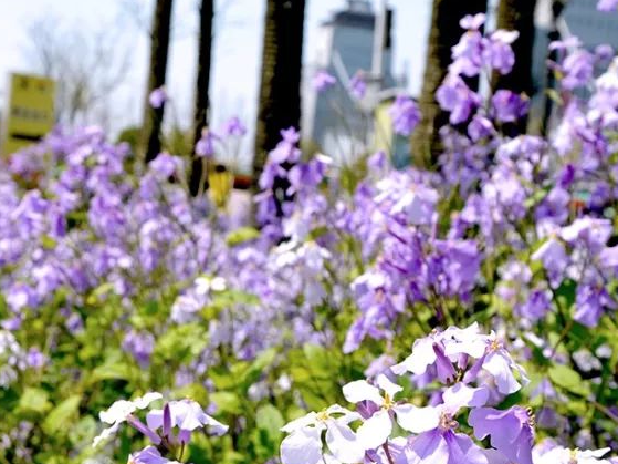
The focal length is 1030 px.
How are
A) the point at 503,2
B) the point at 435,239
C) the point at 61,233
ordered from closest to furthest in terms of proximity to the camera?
the point at 435,239 → the point at 61,233 → the point at 503,2

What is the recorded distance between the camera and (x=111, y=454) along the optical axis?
2707mm

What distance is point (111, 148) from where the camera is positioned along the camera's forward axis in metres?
3.19

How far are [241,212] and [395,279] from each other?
3171mm

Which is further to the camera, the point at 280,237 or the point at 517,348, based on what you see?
the point at 280,237

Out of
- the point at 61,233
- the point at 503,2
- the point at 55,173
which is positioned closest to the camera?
the point at 61,233

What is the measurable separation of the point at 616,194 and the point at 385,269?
1067mm

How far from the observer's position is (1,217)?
3.54 metres

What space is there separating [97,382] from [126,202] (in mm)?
778

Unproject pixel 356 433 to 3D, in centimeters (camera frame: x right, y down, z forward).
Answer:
(5, 20, 101)

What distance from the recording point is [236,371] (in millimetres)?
2418

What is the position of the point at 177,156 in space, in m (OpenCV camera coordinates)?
(-0.38, -0.21, 2.94)

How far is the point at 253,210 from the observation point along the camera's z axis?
4663 mm

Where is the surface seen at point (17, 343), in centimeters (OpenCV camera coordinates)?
(-81, 31, 282)

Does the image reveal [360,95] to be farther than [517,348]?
Yes

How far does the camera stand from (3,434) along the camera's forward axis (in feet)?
9.34

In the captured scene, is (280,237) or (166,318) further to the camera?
(280,237)

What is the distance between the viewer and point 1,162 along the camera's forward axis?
5.42 metres

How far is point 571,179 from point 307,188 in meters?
0.73

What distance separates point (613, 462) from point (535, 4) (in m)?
7.05

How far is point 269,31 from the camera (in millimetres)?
7511

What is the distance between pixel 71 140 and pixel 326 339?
1.53 m

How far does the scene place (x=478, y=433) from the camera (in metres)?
0.97
